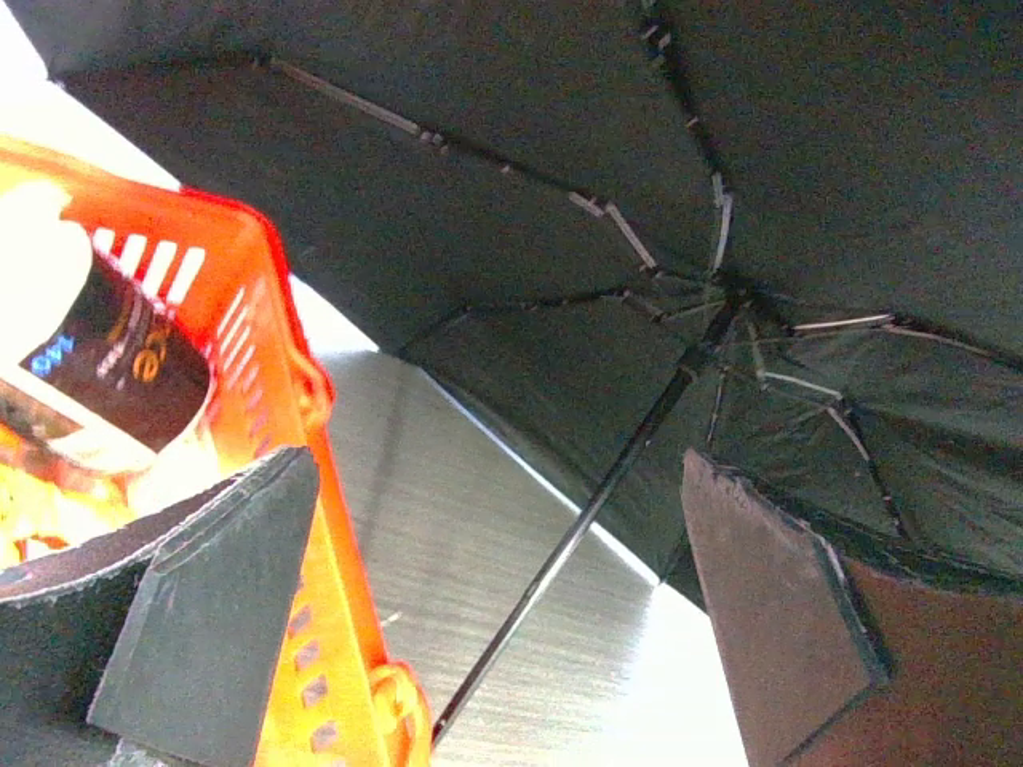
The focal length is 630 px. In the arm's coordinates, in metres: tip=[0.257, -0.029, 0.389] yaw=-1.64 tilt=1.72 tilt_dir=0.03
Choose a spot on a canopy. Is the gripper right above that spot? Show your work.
Canopy: pixel (573, 176)
Spot straight below the gripper: below the picture
Offset right in the picture ≈ 0.079 m
Offset up in the picture ≈ 0.346 m
Picture right, in the arm's axes = (cos(yaw), sin(yaw)) = (cos(-1.64), sin(-1.64)) = (-0.069, -0.998)
Picture up, in the arm's axes = (-sin(yaw), cos(yaw)) = (0.998, -0.069)
Move = offset right · picture right + offset up · picture up = 0.079 · (-0.069, -0.998) + 0.346 · (0.998, -0.069) = (0.340, -0.103) m
Goal = tip + move = (0.257, -0.029) + (0.340, -0.103) = (0.597, -0.132) m
Distance to move = √(0.340² + (-0.103)²) = 0.355 m
Lined up (within 0.02 m)? 0.355 ≥ 0.02, so no
